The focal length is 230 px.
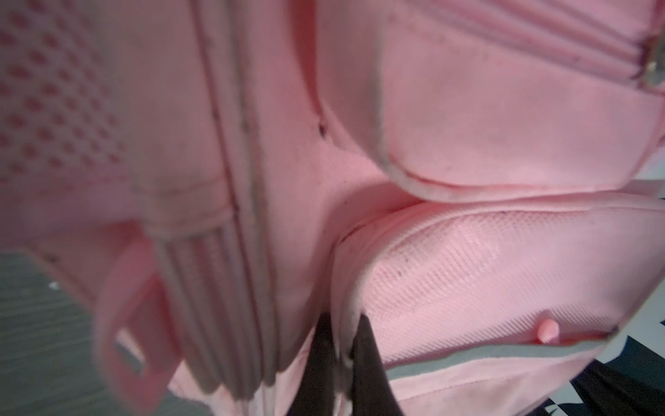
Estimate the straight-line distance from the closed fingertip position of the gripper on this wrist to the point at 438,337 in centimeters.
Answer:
5.5

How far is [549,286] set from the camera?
110 mm

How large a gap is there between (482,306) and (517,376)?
7.9cm

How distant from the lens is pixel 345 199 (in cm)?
7.3

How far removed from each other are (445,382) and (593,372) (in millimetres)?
119

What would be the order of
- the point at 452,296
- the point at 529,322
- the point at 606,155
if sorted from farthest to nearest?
the point at 529,322 > the point at 452,296 > the point at 606,155

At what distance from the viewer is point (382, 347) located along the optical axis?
4.39 inches

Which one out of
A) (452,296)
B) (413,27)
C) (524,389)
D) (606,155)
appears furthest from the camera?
(524,389)

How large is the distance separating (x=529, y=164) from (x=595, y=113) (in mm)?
21

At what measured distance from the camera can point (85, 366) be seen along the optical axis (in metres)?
0.098

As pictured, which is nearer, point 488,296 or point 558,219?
point 558,219

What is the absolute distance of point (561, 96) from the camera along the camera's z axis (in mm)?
60

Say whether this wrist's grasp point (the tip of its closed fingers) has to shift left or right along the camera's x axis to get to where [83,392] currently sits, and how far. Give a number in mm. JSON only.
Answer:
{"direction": "left", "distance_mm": 112}

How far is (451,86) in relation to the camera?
0.051 m

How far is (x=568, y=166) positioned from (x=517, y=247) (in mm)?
31

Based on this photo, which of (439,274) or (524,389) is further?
(524,389)

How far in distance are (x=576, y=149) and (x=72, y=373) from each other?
201 millimetres

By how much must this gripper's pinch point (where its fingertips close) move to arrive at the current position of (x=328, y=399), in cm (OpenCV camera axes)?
(-0.2, -0.3, -3.4)

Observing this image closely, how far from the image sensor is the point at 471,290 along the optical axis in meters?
0.100

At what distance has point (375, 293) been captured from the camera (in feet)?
0.296

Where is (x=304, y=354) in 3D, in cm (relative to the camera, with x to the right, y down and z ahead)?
(-1.3, 5.4, 8.7)

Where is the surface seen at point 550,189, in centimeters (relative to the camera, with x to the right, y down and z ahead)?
(7.0, -0.3, 7.7)

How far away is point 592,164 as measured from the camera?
0.074 m

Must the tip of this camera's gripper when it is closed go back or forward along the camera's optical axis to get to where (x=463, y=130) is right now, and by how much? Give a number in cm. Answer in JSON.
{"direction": "back", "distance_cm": 3.7}

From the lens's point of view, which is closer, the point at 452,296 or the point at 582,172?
the point at 582,172

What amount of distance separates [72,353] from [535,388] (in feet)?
0.836

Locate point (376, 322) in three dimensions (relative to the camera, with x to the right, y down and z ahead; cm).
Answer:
(1.6, 5.0, 10.2)
